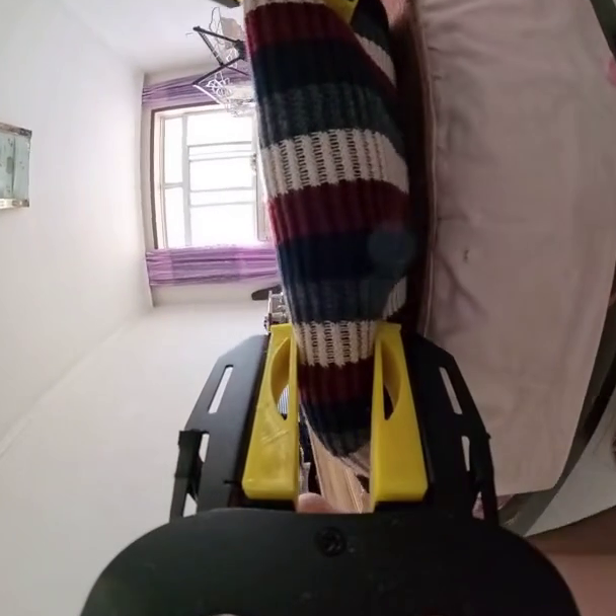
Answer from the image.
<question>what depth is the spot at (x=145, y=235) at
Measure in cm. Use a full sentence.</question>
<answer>In this image, the depth of the spot at (x=145, y=235) is roughly 449.7 centimeters.</answer>
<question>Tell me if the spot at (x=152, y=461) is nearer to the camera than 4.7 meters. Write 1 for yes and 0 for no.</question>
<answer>1</answer>
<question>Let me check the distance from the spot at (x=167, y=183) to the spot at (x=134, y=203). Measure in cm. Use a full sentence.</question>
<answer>The vector from the spot at (x=167, y=183) to the spot at (x=134, y=203) has a length of 73.1 centimeters.</answer>
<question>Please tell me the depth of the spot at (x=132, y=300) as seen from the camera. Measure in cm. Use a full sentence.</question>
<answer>Looking through the camera, the spot at (x=132, y=300) is about 415.7 centimeters away.</answer>
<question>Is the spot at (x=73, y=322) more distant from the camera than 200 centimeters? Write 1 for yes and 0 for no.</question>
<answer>1</answer>
